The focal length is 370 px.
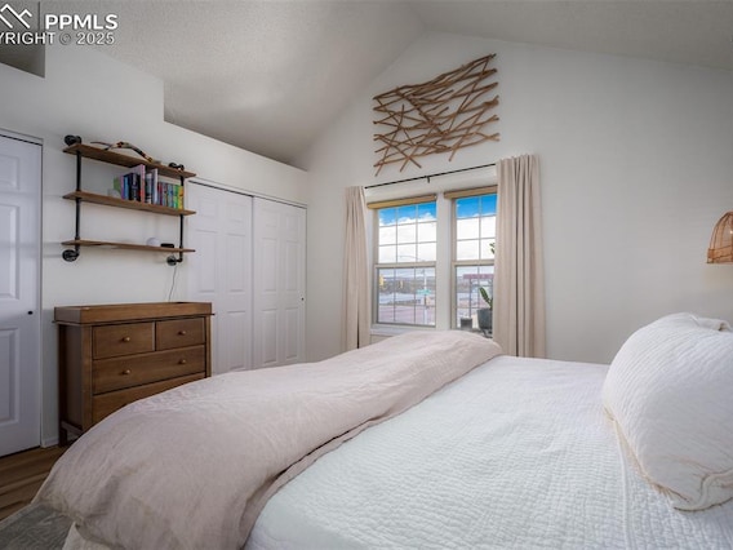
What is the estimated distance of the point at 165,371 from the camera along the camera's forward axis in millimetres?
2641

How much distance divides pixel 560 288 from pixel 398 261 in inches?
66.1

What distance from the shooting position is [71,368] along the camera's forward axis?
7.97 ft

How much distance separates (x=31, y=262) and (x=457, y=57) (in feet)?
12.4

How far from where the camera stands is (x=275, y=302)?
4128mm

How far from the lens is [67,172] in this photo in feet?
8.61

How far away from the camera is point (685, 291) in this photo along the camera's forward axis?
2493mm

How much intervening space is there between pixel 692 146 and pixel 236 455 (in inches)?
127

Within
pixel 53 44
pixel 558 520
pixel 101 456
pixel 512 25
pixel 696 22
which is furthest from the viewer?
pixel 512 25

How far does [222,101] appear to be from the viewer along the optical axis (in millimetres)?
3512

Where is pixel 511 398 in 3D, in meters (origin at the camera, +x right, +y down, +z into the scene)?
(0.51, 0.43, 1.31)

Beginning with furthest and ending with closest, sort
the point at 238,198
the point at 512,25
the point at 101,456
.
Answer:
the point at 238,198, the point at 512,25, the point at 101,456

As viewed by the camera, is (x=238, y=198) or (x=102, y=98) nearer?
(x=102, y=98)

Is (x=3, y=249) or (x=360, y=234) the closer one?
(x=3, y=249)

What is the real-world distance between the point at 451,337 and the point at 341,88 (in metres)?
3.18

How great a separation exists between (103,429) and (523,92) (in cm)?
355

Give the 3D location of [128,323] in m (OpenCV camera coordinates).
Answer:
(-1.55, 0.32, 2.46)

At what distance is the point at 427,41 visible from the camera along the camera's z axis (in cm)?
372

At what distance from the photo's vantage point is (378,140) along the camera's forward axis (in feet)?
13.1

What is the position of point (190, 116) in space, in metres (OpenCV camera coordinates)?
(-1.66, -1.49, 3.55)

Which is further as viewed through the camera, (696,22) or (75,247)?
(75,247)

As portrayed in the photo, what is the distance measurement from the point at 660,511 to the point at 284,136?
4363mm

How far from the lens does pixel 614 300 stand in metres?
2.75
